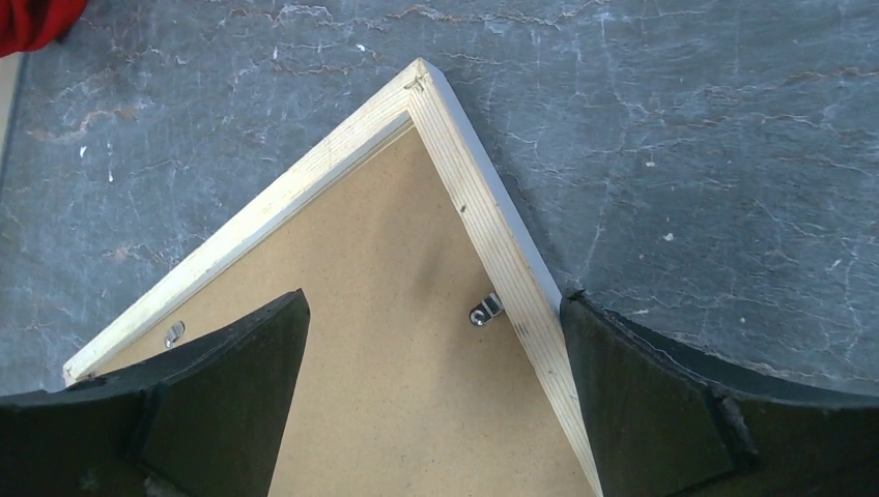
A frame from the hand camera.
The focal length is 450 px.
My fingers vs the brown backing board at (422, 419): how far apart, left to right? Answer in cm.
Left: 0.5 centimeters.

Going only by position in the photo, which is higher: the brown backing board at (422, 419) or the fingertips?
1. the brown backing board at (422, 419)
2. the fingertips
2

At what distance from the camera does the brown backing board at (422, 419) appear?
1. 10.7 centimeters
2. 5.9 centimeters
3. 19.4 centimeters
3

